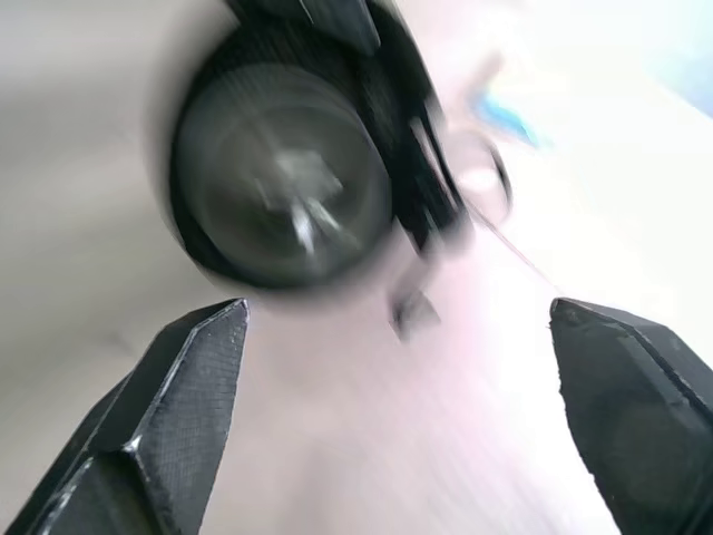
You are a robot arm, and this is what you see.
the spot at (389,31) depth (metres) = 0.100
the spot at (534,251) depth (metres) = 0.272
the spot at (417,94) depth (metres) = 0.107
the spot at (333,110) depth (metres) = 0.108
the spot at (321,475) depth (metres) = 0.157
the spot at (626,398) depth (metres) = 0.071
